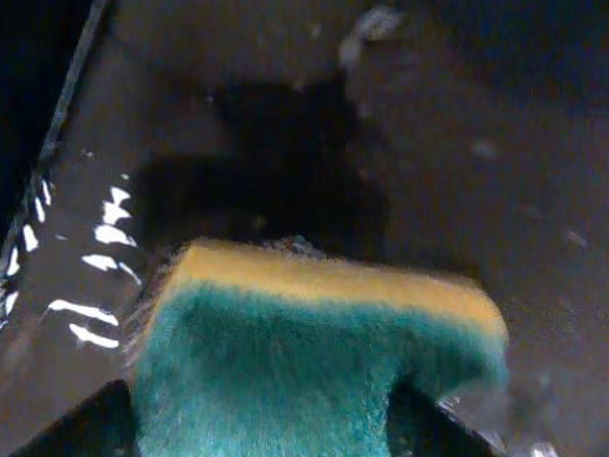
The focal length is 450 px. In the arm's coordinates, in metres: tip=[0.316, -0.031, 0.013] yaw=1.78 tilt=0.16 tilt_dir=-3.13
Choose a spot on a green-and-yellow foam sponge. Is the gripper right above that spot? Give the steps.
Green-and-yellow foam sponge: pixel (314, 342)
Spot straight below the gripper: (256, 406)
Offset right in the image ≈ 0.011 m
Offset up in the image ≈ 0.018 m
Image right, in the arm's axes = (cos(yaw), sin(yaw)) = (cos(1.78), sin(1.78)) = (-0.208, 0.978)
Image up, in the arm's axes = (-sin(yaw), cos(yaw)) = (-0.978, -0.208)
Move = offset right · image right + offset up · image up = 0.011 · (-0.208, 0.978) + 0.018 · (-0.978, -0.208) = (-0.020, 0.007) m
New position = tip + move = (0.316, -0.031) + (-0.020, 0.007) = (0.296, -0.024) m
Distance to move = √((-0.020)² + 0.007²) = 0.021 m
Lined up (within 0.02 m)? 0.021 ≥ 0.02, so no
